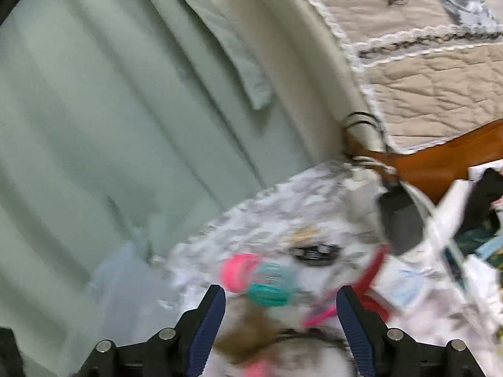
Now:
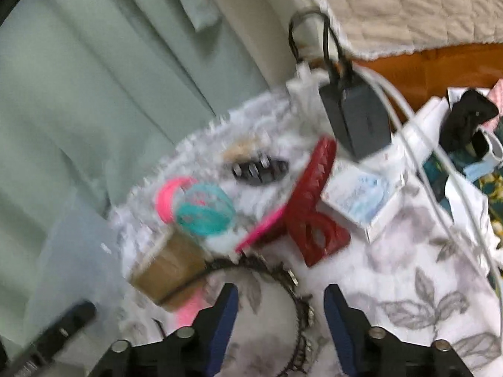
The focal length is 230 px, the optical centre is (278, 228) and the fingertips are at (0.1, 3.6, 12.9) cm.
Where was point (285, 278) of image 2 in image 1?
[342, 346]
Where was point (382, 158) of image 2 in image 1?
[416, 252]
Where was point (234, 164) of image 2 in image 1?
[294, 248]
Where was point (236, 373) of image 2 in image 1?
out of view
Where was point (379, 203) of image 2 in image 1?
[413, 290]
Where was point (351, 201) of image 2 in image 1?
[391, 288]
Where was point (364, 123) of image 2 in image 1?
[405, 227]
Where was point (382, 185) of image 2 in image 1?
[415, 275]
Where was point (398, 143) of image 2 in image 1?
[429, 236]
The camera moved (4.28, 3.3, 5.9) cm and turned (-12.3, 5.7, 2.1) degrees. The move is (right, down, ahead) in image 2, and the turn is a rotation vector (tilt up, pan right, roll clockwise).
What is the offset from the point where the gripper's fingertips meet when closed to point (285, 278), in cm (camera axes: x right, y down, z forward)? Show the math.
Same point in image 1: (342, 346)
Lens distortion: too large to triangulate
Depth by eye ~ 18.0 cm
Right of the camera ~ 0.5 cm
Down from the camera ~ 4.1 cm
From the fingertips = (right, down, depth) - fingertips = (0.5, 4.1, 18.0) - (0.1, 3.6, 12.9) = (0.4, 0.5, 5.1) cm
If I closed now, would that point be between the fingertips? no
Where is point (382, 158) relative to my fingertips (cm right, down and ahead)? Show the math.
Same point in image 1: (416, 252)
Lens distortion: too large to triangulate
Depth by eye ~ 17.9 cm
Right of the camera ~ 9.0 cm
Down from the camera ~ -6.0 cm
From the fingertips = (right, down, depth) - fingertips = (9.0, -6.0, 17.9) - (0.1, 3.6, 12.9) = (8.9, -9.6, 5.0) cm
If I closed now, would that point be between the fingertips? no
